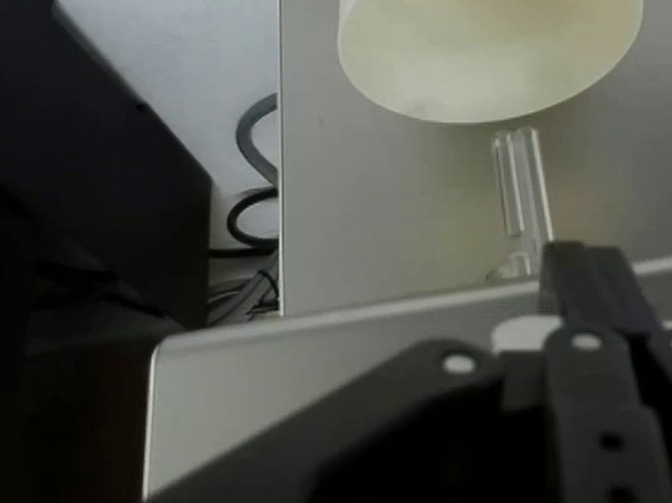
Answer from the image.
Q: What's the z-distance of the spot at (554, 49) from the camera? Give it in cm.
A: 28.0
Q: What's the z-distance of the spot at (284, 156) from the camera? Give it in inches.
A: 13.8
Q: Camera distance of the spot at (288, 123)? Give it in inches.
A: 14.0
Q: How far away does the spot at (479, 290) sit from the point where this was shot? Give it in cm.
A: 20.8
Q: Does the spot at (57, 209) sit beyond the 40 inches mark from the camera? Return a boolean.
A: false
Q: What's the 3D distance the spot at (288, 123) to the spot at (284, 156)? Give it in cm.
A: 1.4
